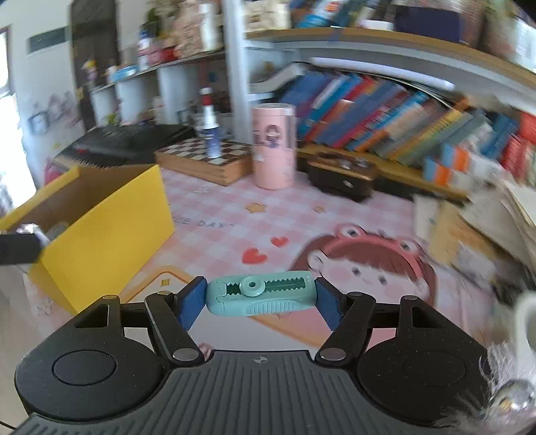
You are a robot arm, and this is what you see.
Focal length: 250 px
### Compared to the teal correction-tape dispenser located at [260, 296], does the yellow cardboard box located at [101, 241] lie to the left or the right in this wrist-camera image?
Left.

### Quick check: is the teal correction-tape dispenser located at [260, 296] more than 9.6 millimeters wide? (Y/N)
Y.

### The teal correction-tape dispenser located at [260, 296] is the goal; which way does the yellow cardboard box located at [101, 241] move relative to the camera: farther or closer?
Closer.

